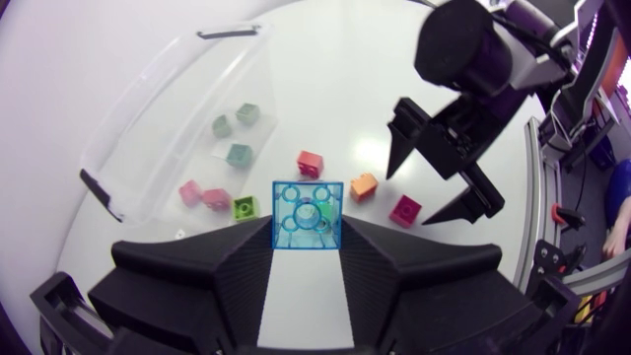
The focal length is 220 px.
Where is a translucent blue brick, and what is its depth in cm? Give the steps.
Pixel: (308, 214)
Endpoints: (273, 214), (340, 216)
Span in the image = √((340 − 273)² + (216 − 214)²) = 67 px
Actual span ≈ 3.1 cm
Depth = focal length × actual span / span in the image = 220 × 3.1 / 67 = 10.2 cm
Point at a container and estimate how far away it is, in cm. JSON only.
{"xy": [148, 117], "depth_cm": 27.9}
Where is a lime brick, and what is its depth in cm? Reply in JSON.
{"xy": [245, 206], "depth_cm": 29.7}
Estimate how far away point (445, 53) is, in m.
0.107
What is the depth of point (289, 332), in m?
0.218
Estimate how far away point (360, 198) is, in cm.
28.7
